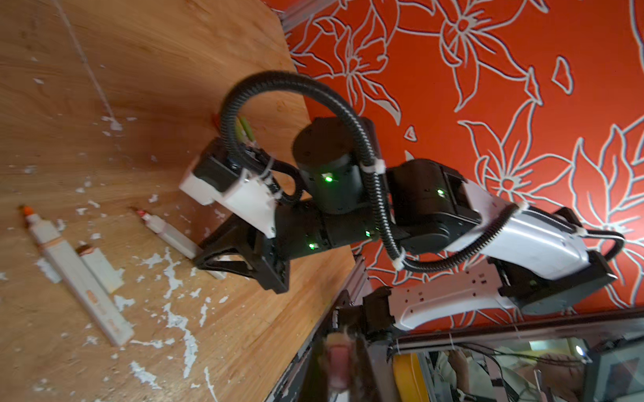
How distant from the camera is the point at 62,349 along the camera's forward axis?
0.20 m

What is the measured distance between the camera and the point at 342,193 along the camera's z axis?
221 mm

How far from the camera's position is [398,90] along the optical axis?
2.478 ft

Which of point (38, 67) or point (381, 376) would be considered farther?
point (381, 376)

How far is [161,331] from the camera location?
0.867 feet

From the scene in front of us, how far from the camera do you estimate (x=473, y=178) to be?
0.71m

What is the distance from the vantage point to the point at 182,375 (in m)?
0.27

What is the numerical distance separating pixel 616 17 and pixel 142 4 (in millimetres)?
922

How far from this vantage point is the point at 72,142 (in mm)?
243

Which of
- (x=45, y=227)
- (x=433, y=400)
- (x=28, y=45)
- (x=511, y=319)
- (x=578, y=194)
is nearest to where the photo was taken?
(x=45, y=227)

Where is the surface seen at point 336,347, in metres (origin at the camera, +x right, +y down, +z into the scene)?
(0.005, 0.044, 0.085)

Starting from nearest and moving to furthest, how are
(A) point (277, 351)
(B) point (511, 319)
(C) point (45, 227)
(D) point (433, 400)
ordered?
(C) point (45, 227) < (A) point (277, 351) < (B) point (511, 319) < (D) point (433, 400)

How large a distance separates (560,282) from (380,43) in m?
0.69

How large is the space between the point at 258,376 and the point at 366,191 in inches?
11.21

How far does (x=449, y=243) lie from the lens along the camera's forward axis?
241mm

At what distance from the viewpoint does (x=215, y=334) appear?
315 millimetres

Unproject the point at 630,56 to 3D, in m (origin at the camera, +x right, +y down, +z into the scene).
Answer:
(0.689, -0.301, 0.560)

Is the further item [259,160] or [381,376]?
[381,376]

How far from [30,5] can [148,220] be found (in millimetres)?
196

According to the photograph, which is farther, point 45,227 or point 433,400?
point 433,400

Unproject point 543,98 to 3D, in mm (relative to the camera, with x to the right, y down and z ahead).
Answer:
(546, -237, 630)

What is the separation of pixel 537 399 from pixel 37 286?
0.85 m

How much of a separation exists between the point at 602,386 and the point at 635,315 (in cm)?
17.8
